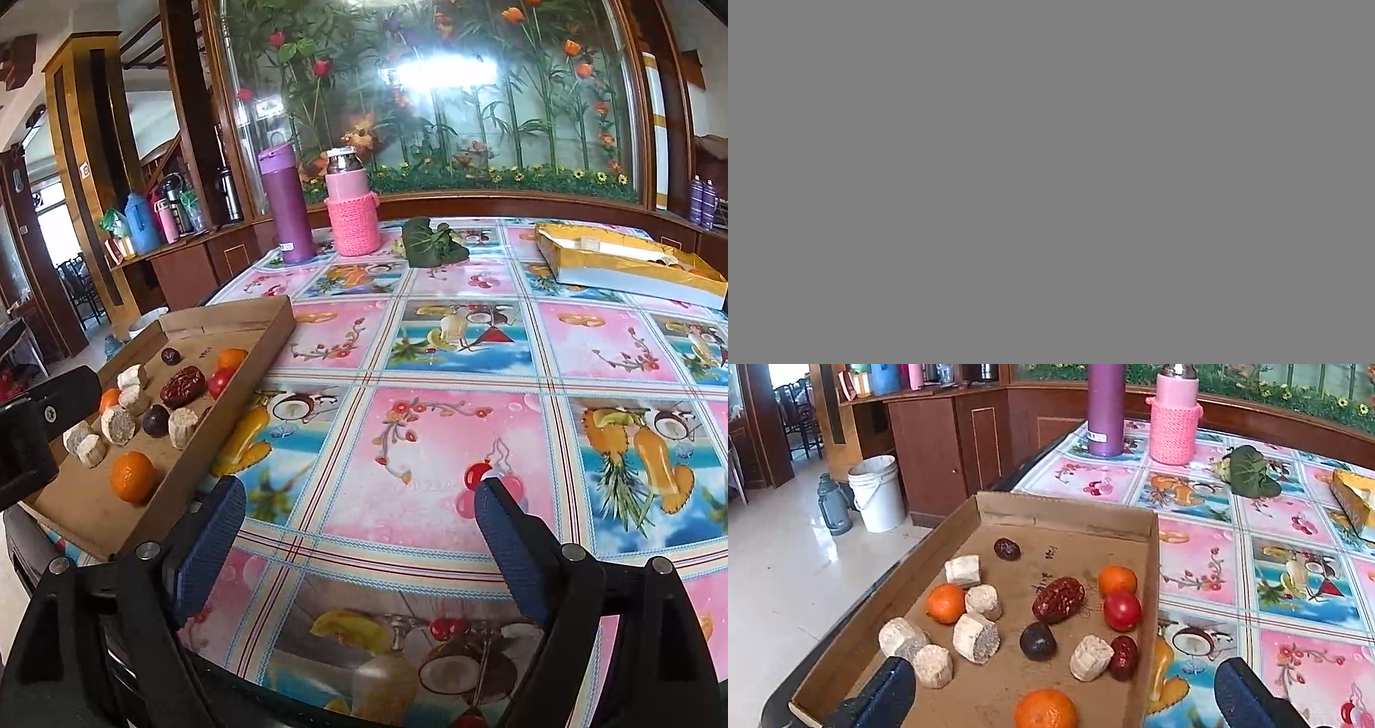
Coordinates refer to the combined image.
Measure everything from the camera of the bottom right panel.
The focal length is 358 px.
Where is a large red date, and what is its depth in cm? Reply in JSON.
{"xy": [1057, 599], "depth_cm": 26.9}
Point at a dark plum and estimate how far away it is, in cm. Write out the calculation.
Position in the image: (1039, 643)
Edges: (1028, 624), (1047, 661)
Size in pixels = sqrt((1047 - 1028)**2 + (661 - 624)**2) = 42 px
Physical size ~ 2.8 cm
Depth = focal length * physical size / size in pixels = 358 * 2.8 / 42 = 23.9 cm
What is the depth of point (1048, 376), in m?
1.419
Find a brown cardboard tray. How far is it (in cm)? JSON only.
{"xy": [1129, 523], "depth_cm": 36.5}
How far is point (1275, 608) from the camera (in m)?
0.286
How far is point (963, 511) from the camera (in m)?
0.374
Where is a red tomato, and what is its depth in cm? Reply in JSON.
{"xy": [1122, 611], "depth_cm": 25.8}
